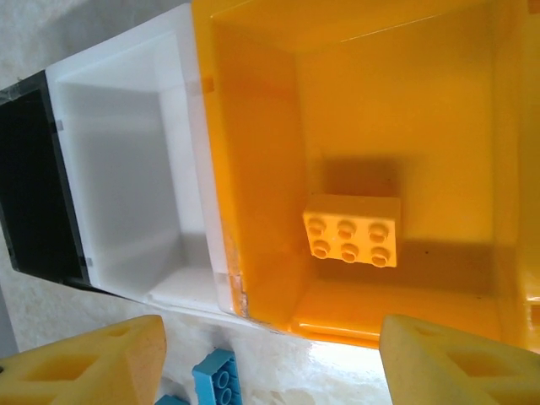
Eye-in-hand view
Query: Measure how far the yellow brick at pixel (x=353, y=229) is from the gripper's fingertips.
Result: approx 0.087 meters
